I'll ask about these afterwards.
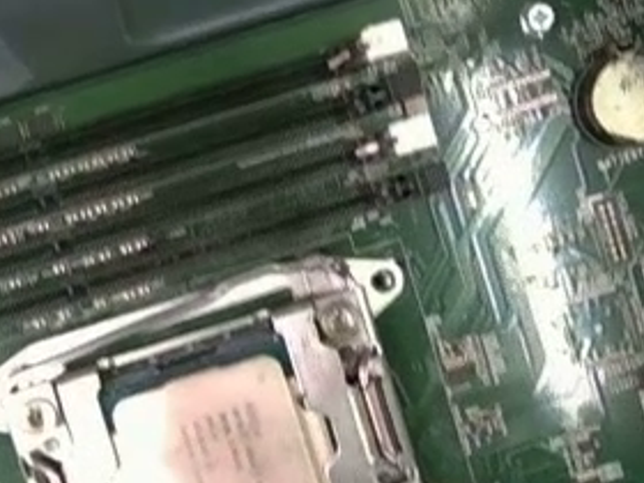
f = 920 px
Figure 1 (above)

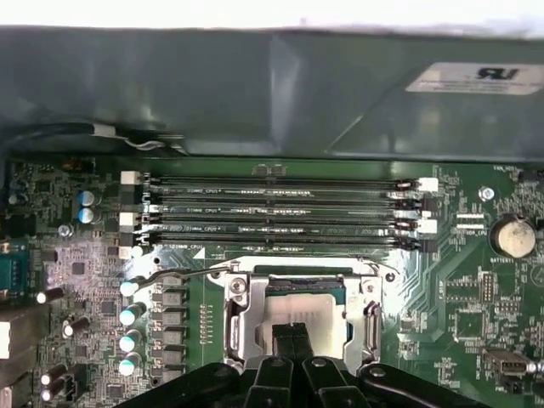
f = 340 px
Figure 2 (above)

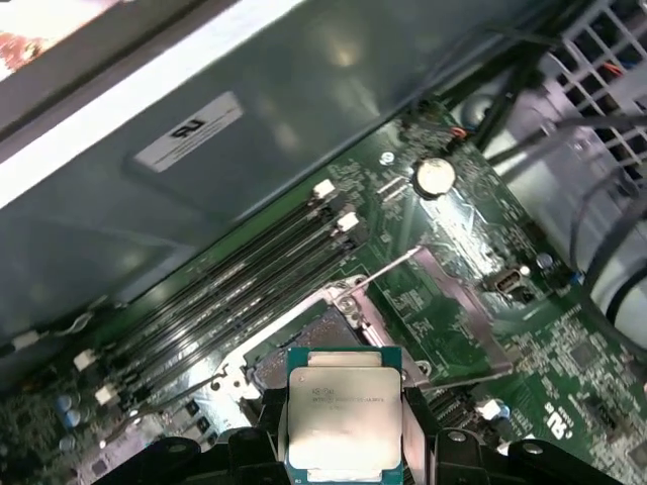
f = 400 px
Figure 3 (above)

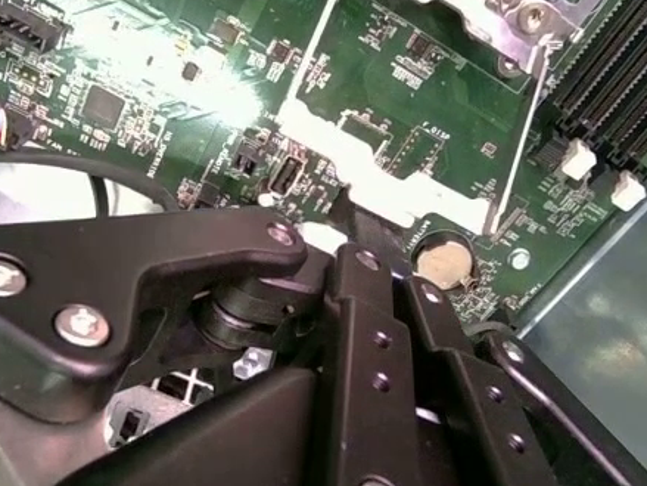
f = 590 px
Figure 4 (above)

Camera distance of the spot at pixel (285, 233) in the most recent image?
11.7 centimetres
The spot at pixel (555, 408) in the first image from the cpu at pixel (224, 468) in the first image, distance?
7.8 centimetres
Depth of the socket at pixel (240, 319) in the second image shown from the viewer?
17.0 centimetres
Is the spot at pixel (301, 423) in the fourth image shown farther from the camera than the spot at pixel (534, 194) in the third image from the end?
No
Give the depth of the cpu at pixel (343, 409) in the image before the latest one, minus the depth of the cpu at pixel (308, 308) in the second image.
-2.6 centimetres
